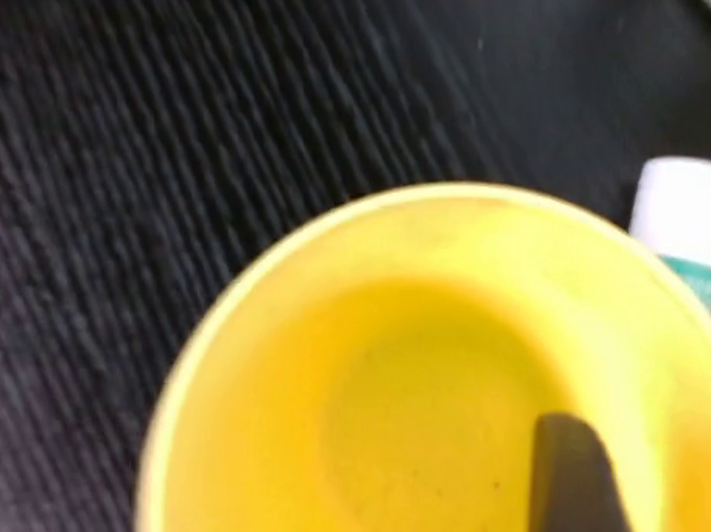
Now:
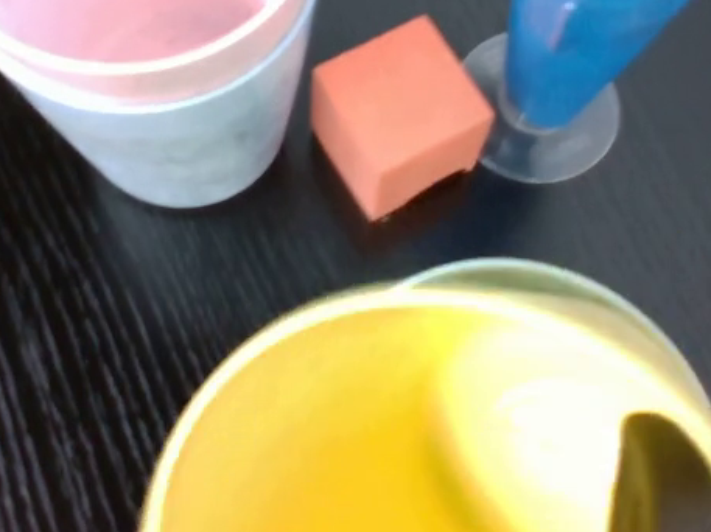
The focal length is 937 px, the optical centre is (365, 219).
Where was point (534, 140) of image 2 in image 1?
out of view
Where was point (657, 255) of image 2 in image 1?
out of view
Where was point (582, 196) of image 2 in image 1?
out of view
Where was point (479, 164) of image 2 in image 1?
out of view
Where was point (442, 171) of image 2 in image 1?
out of view
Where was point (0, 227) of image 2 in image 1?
out of view
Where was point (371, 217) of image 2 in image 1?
out of view
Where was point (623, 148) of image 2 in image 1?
out of view
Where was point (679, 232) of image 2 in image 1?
out of view
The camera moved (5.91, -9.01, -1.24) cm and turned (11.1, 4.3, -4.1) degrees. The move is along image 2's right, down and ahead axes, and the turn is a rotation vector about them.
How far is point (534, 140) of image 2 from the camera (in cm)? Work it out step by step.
In image 1: out of view, so can't triangulate
Estimated depth: about 30.5 cm
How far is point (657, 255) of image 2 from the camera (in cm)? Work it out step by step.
In image 1: out of view, so can't triangulate
Estimated depth: about 30.0 cm
